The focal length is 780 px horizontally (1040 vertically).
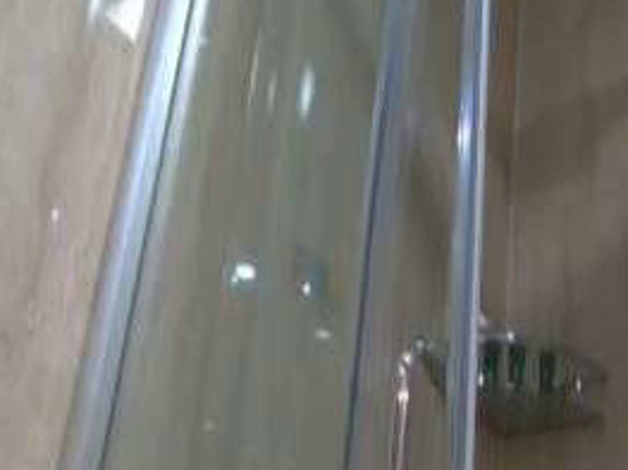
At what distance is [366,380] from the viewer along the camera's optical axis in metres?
0.590

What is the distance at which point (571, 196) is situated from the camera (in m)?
1.495

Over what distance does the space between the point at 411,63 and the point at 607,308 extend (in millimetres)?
832

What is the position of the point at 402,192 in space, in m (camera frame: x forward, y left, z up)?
(0.644, -0.074, 0.026)

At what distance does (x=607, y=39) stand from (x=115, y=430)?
3.911ft

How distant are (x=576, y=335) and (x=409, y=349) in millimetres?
924

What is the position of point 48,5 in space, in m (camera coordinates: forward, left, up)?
(0.916, 0.286, 0.185)

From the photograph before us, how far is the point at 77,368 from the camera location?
0.854 metres

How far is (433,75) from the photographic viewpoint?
2.218ft

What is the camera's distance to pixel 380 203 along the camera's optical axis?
2.104 ft

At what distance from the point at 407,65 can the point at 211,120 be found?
0.321 metres

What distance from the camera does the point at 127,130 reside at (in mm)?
957

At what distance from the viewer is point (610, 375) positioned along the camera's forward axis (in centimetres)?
130.8

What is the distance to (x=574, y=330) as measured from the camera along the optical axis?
139.0cm

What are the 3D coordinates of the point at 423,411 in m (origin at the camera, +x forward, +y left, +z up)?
(0.548, -0.079, -0.095)

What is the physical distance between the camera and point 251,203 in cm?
87.1

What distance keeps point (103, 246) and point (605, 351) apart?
2.878 feet
